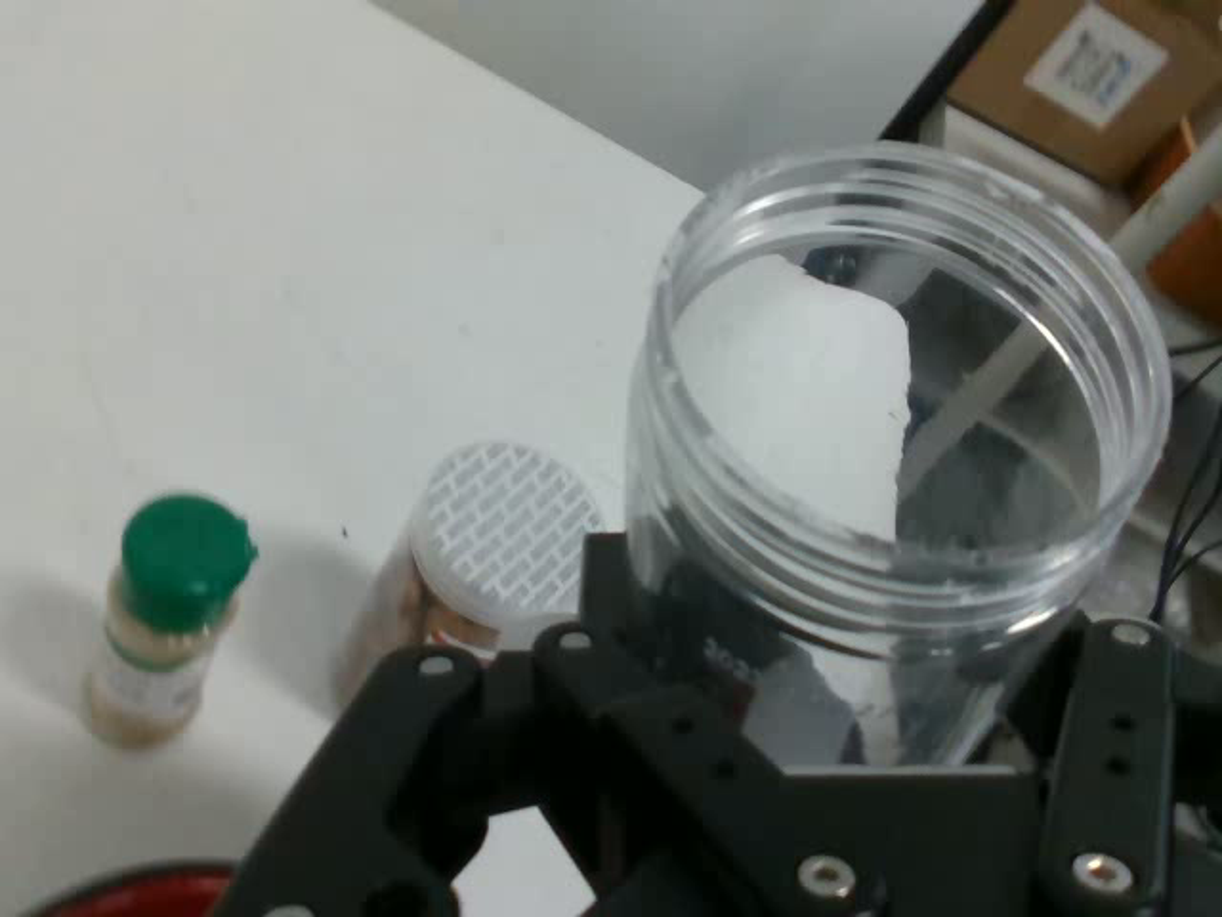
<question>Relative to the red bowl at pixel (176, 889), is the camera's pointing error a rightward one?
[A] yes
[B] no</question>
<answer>[A] yes</answer>
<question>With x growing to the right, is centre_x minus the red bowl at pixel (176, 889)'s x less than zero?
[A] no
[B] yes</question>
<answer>[A] no</answer>
